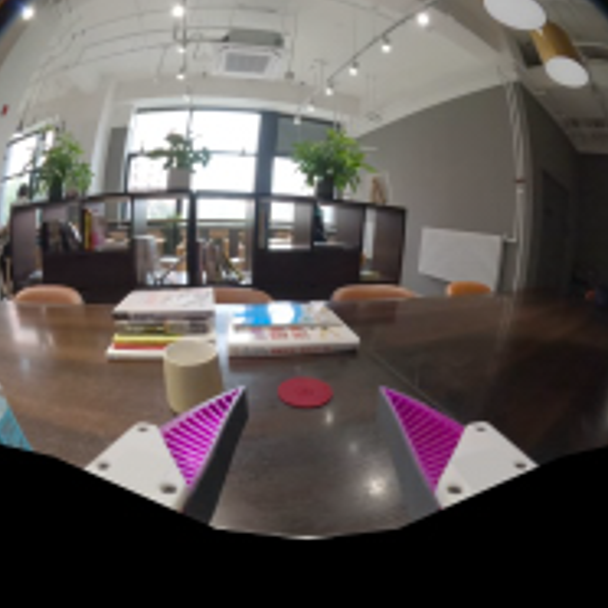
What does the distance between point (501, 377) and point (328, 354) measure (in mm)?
385

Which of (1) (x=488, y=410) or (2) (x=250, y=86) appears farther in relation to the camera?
(2) (x=250, y=86)

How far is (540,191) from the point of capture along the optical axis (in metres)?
2.090

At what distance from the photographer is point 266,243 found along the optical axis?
1680 millimetres

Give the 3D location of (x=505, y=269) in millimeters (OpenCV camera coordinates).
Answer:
(2318, -346, 2683)

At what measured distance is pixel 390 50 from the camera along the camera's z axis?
2842mm

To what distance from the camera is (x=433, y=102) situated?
3362 millimetres

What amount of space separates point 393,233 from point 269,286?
103.0 cm

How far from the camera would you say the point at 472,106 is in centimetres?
266.9

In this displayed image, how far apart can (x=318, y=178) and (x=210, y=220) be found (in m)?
4.118

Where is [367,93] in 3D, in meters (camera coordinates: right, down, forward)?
(1.316, -4.314, 4.605)

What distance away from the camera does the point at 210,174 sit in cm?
533.2

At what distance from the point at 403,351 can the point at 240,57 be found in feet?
12.094

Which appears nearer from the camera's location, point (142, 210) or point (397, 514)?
point (397, 514)

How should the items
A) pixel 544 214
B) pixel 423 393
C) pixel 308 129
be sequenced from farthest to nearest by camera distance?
pixel 308 129 → pixel 544 214 → pixel 423 393

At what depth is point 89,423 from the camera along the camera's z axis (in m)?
0.290

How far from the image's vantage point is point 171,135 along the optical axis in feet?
4.580

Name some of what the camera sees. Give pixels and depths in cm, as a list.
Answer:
- pale cream cup [194, 367]: 35.0 cm
- dark brown table [433, 348]: 64.3 cm
